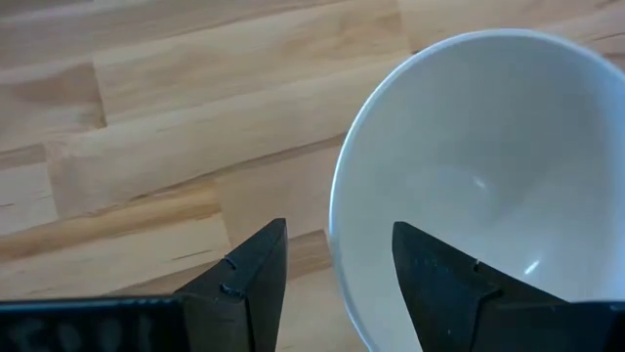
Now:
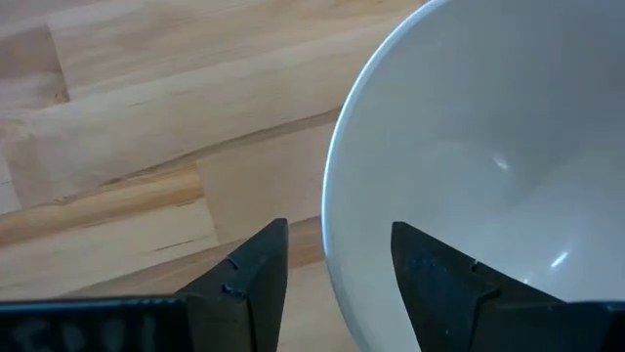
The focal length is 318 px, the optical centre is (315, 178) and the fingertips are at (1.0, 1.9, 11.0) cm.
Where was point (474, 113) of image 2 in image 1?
[459, 142]
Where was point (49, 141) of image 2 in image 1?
[86, 160]
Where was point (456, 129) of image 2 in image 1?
[444, 155]
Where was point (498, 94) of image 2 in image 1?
[480, 126]
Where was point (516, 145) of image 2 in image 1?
[497, 170]
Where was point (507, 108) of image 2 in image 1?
[488, 138]
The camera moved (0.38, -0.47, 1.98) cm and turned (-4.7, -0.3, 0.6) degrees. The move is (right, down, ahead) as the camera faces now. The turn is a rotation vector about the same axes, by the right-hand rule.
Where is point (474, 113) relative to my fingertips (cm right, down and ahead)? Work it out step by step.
Same point in image 1: (459, 142)
Lens distortion: small
Corrected for the turn = (459, 142) rotated by (4.7, 0.3, -0.6) degrees = (462, 114)
Parallax in x = 462 - 474 = -12 px
Pixels from centre = 462 - 315 = 147 px
Depth = (focal length × move right - pixels from centre × move ahead) / parallax = (318 × 0.38 - 147 × 1.98) / (-12) = (120.84 - 291.06) / (-12) = -170.22 / (-12) = 14.2 cm
Right of the camera = (x - centre x) × depth / focal length = (474 - 315) × 14.2 / 318 = 7.1 cm
Down from the camera = (y - centre y) × depth / focal length = (113 - 178) × 14.2 / 318 = -2.9 cm
Offset = (right, down, depth) - fingertips = (7.1, -2.9, 14.2) - (1.0, 1.9, 11.0) = (6.1, -4.8, 3.2) cm
Between the fingers? no
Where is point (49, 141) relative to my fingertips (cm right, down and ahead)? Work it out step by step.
Same point in image 1: (86, 160)
Lens distortion: small
Corrected for the turn = (86, 160) rotated by (4.7, 0.3, -0.6) degrees = (86, 136)
Parallax in x = 86 - 49 = 37 px
Pixels from centre = 86 - 315 = -229 px
Depth = (focal length × move right - pixels from centre × move ahead) / parallax = (318 × 0.38 - (-229) × 1.98) / 37 = (120.84 - (-453.42)) / 37 = 574.26 / 37 = 15.5 cm
Right of the camera ≈ -13.2 cm
Down from the camera ≈ -1.9 cm
Offset = (right, down, depth) - fingertips = (-13.2, -1.9, 15.5) - (1.0, 1.9, 11.0) = (-14.2, -3.8, 4.5) cm
Between the fingers? no
